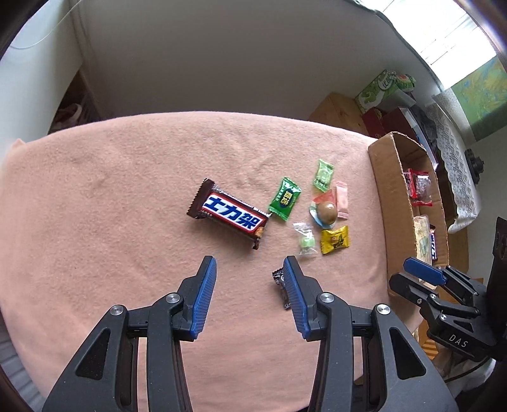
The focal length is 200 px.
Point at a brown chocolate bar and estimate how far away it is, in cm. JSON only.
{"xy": [212, 202], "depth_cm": 17.5}
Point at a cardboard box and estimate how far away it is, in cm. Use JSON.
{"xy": [393, 153], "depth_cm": 22.2}
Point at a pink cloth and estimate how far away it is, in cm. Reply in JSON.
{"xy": [97, 230], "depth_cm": 15.3}
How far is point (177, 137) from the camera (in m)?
0.197
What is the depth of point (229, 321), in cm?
17.1
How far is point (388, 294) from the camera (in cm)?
23.3
